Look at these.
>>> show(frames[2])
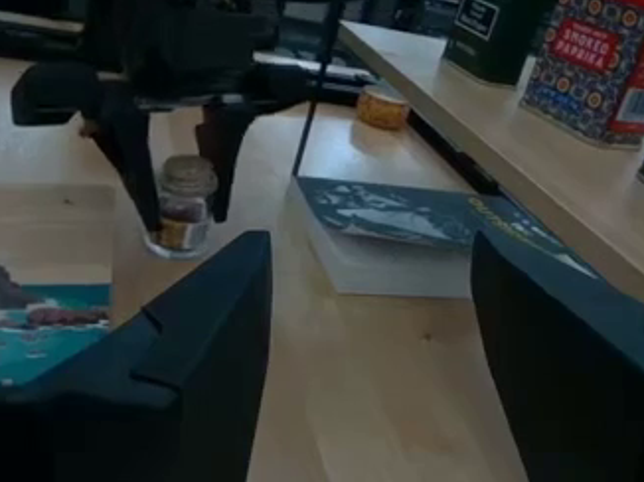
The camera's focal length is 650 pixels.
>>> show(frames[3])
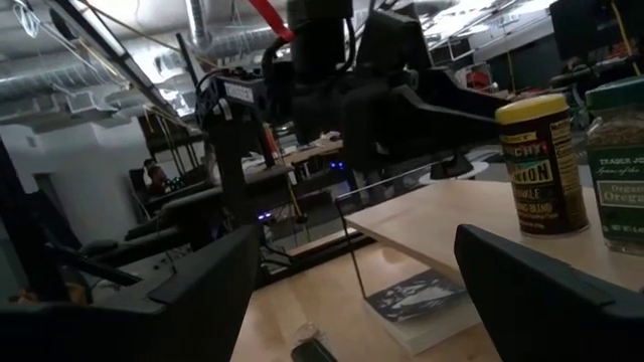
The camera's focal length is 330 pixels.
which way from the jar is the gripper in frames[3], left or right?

left

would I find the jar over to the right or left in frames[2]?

left

